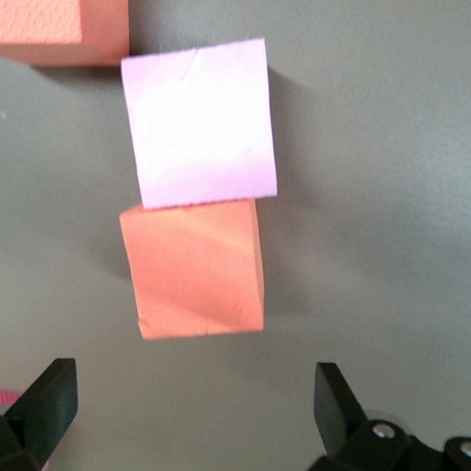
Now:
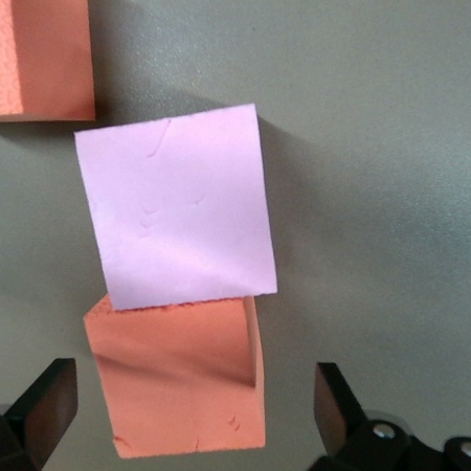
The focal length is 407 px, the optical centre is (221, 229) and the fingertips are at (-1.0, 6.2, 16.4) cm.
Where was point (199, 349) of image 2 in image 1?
[212, 243]
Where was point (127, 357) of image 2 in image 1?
[153, 248]
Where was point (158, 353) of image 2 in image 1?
[179, 245]
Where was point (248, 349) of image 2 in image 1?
[252, 244]
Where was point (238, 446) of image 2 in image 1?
[241, 328]
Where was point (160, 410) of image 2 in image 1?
[178, 296]
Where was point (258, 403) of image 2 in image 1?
[258, 293]
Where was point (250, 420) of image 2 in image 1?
[251, 306]
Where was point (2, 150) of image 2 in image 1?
[49, 90]
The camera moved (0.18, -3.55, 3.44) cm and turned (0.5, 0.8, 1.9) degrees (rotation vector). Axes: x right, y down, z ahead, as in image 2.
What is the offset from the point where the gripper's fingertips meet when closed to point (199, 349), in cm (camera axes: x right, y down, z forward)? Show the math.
Match in image 1: (212, 243)
Lens distortion: small
With the camera's turn undone = (212, 243) rotated by (-0.5, -0.8, -1.9) degrees = (207, 247)
Shift in y = 247 − 349 = -102 px
Pixels from centre = 247 − 229 = 18 px
Depth = (focal length × move down − pixels from centre × move ahead) ÷ shift = (407 × (-3.55) − 18 × 3.44) ÷ (-102) = (-1444.85 − 61.92) ÷ (-102) = -1506.77 ÷ (-102) = 14.8 cm
Right of the camera = (x − centre x) × depth ÷ focal length = (199 − 221) × 14.8 ÷ 407 = -0.8 cm
Down from the camera = (y − centre y) × depth ÷ focal length = (349 − 229) × 14.8 ÷ 407 = 4.4 cm
From the fingertips = (right, down, depth) − fingertips = (-0.8, 4.4, 14.8) − (-1.0, 6.2, 16.4) = (0.2, -1.8, -1.6) cm
Is that point where the fingertips would close? no
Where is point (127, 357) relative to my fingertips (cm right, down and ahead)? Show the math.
Match in image 1: (153, 248)
Lens distortion: small
With the camera's turn undone = (153, 248) rotated by (-0.5, -0.8, -1.9) degrees = (148, 254)
Shift in y = 254 − 357 = -103 px
Pixels from centre = 254 − 229 = 25 px
Depth = (focal length × move down − pixels from centre × move ahead) ÷ shift = (407 × (-3.55) − 25 × 3.44) ÷ (-103) = (-1444.85 − 86) ÷ (-103) = -1530.85 ÷ (-103) = 14.9 cm
Right of the camera = (x − centre x) × depth ÷ focal length = (127 − 221) × 14.9 ÷ 407 = -3.4 cm
Down from the camera = (y − centre y) × depth ÷ focal length = (357 − 229) × 14.9 ÷ 407 = 4.7 cm
From the fingertips = (right, down, depth) − fingertips = (-3.4, 4.7, 14.9) − (-1.0, 6.2, 16.4) = (-2.4, -1.5, -1.5) cm
Is that point where the fingertips would close? maybe
